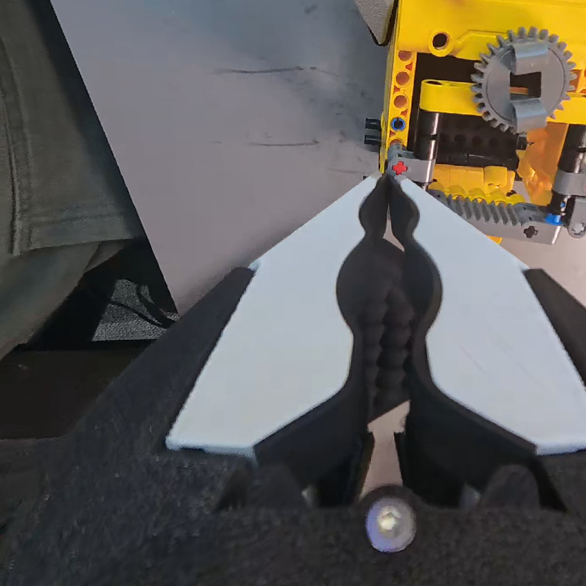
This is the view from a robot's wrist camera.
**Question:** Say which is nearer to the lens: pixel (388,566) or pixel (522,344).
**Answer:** pixel (388,566)

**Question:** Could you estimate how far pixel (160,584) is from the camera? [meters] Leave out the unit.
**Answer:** 0.056

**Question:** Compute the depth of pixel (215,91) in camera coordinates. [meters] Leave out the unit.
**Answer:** 0.231

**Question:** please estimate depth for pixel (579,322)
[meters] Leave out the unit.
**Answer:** 0.075

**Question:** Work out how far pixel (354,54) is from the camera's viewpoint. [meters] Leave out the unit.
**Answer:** 0.208

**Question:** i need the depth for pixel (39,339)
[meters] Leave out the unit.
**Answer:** 0.457

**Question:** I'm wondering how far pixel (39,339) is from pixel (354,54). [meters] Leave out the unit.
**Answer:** 0.369

